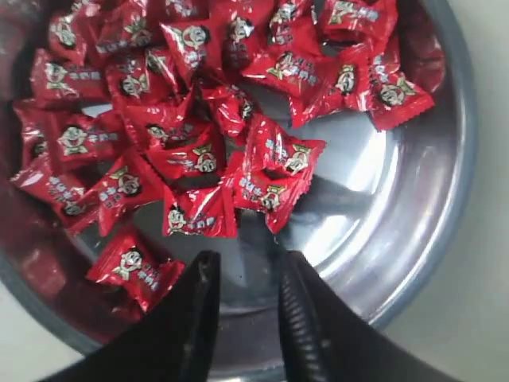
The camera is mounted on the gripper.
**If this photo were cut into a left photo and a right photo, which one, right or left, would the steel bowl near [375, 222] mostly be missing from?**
Left

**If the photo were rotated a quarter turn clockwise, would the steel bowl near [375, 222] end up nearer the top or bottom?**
Bottom

